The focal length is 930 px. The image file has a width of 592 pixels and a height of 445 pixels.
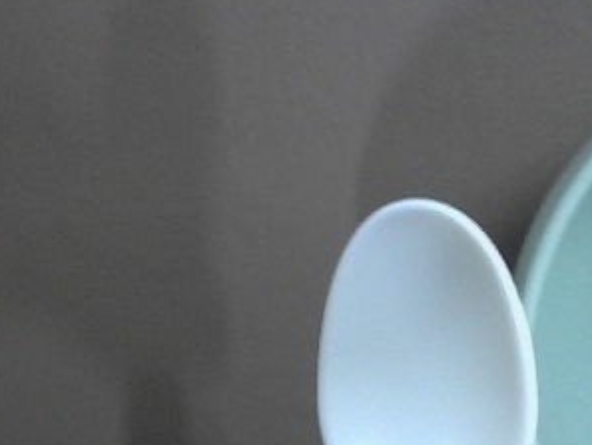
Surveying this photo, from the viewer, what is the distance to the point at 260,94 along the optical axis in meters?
0.231

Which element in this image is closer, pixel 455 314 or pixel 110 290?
pixel 455 314

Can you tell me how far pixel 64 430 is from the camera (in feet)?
0.790

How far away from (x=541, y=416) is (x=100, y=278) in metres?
0.112

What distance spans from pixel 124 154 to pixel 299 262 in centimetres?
5.1

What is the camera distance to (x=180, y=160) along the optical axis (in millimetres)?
232

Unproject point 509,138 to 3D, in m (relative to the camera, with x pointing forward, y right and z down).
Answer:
(0.236, 0.055, -0.022)

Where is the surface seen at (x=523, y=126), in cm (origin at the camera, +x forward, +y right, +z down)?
(23.6, 5.9, -2.5)

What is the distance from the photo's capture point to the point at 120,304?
237 millimetres

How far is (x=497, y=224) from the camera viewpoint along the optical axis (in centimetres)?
23.9

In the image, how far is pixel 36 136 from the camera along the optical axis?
23.0 centimetres

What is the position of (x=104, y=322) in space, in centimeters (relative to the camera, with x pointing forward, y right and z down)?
(23.7, -4.8, 2.5)

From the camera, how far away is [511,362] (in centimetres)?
15.3

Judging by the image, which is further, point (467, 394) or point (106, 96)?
point (106, 96)

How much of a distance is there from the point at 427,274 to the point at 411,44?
3.54 inches

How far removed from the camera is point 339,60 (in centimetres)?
23.1

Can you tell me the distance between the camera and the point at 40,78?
22.8 centimetres

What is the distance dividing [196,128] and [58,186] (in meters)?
0.036

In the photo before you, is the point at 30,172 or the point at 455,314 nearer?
the point at 455,314

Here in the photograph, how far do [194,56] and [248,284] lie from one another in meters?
0.058

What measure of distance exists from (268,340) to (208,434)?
0.029m
